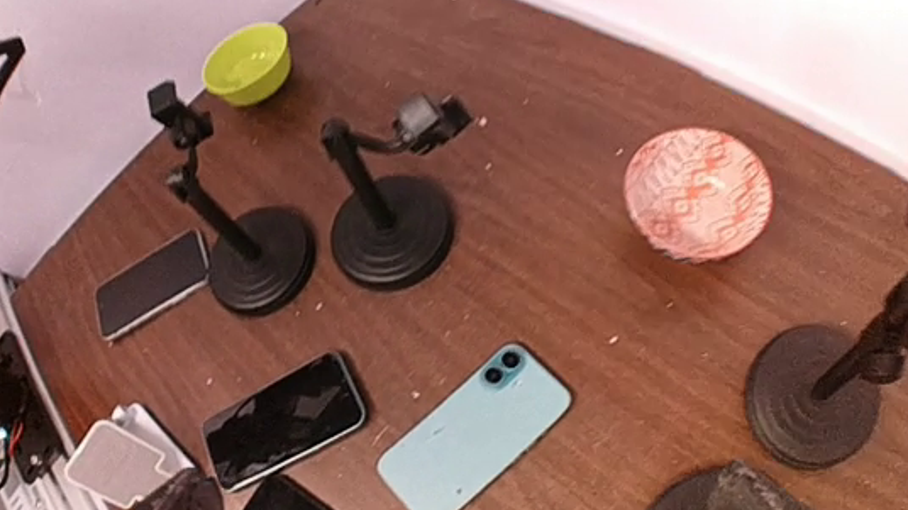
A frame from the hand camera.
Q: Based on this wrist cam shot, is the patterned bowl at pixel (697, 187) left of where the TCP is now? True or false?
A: False.
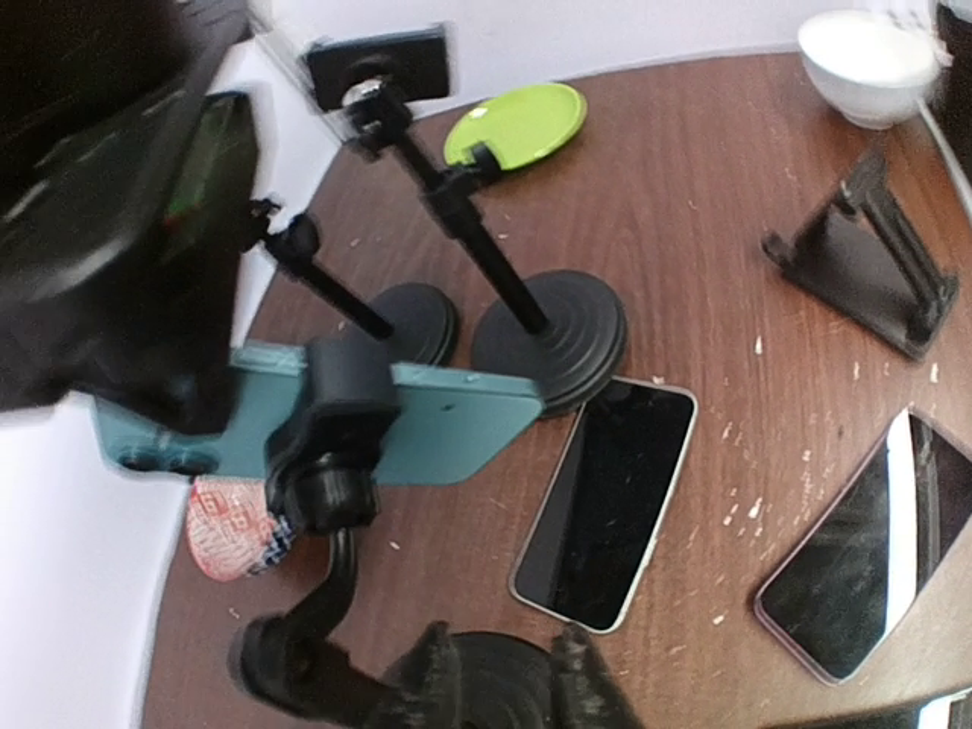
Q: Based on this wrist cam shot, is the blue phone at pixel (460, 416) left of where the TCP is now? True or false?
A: True.
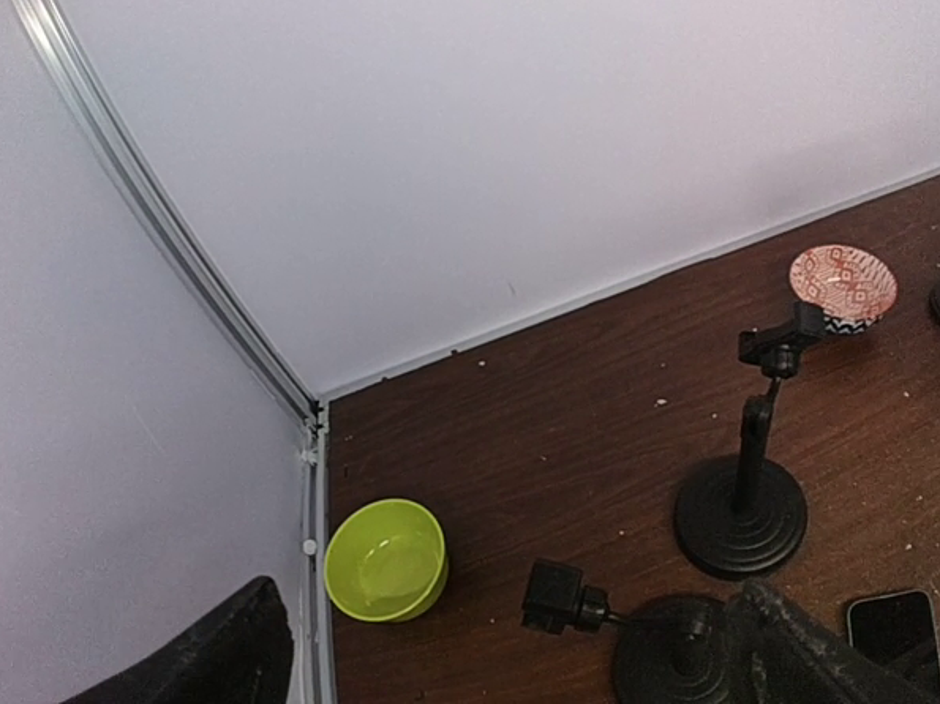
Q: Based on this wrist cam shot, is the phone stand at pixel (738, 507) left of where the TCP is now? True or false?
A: False.
